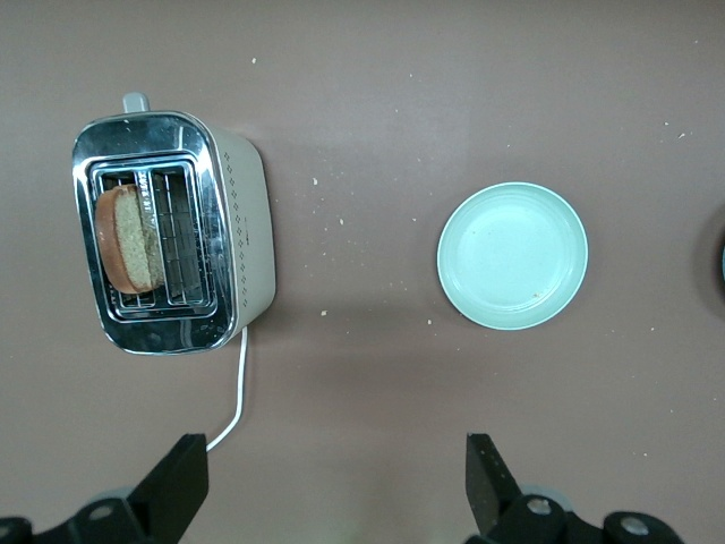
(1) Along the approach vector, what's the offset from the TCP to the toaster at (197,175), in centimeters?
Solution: Roughly 27.7 centimeters.
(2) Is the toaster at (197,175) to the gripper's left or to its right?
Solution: Looks like left.
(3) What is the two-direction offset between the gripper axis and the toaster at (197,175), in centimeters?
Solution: It's 15.5 centimeters to the left and 13.8 centimeters up.
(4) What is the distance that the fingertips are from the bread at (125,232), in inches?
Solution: Distance is 13.5 inches.
